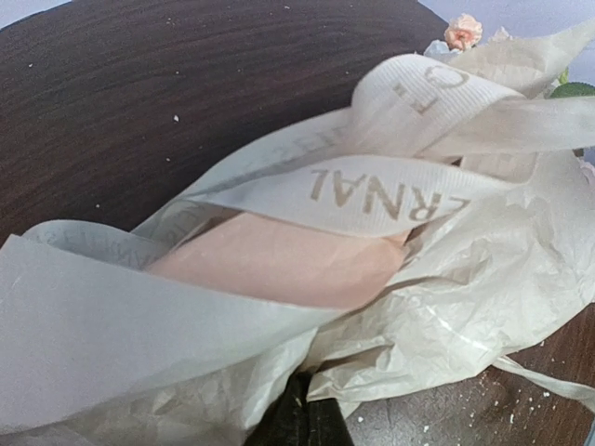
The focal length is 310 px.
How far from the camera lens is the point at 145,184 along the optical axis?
163 mm

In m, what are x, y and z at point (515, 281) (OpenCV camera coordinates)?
(0.090, 0.021, 0.113)

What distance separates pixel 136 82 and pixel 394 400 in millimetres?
274

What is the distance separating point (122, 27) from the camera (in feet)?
0.73

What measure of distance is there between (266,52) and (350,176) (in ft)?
0.73

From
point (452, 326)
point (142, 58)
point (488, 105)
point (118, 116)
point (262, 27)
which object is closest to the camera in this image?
point (488, 105)

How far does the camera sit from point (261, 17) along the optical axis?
27.6 centimetres

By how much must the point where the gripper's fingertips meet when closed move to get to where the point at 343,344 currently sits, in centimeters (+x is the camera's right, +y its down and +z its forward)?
(1.1, -1.7, 0.0)

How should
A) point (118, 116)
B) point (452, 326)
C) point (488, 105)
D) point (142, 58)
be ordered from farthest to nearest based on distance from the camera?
point (142, 58) → point (118, 116) → point (452, 326) → point (488, 105)

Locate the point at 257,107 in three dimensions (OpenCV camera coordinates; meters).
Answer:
(-0.035, -0.090, 0.210)

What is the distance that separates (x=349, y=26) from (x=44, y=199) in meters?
0.35

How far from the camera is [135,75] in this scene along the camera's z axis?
0.20m

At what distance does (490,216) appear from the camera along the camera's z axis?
0.11m

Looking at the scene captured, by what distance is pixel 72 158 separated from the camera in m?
0.16

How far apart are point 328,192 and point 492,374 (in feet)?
0.57

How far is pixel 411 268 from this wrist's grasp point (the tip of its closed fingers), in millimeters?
54

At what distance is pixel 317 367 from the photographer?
0.296ft

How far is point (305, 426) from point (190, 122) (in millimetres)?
190

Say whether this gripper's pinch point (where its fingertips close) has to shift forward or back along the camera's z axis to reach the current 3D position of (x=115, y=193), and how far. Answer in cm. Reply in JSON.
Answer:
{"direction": "forward", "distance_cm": 6.2}

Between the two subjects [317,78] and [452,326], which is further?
[317,78]

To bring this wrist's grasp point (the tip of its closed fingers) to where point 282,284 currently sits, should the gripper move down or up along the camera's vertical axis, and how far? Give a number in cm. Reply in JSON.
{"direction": "up", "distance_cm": 3.9}

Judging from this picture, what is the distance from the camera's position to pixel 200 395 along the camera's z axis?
0.07m

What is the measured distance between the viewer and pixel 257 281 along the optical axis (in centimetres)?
7.8

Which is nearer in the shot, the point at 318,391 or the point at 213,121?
the point at 318,391

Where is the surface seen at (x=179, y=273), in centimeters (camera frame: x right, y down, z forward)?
(-3.4, 1.1, 7.9)

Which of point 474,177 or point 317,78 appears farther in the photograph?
point 317,78

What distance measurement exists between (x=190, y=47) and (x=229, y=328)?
0.842ft
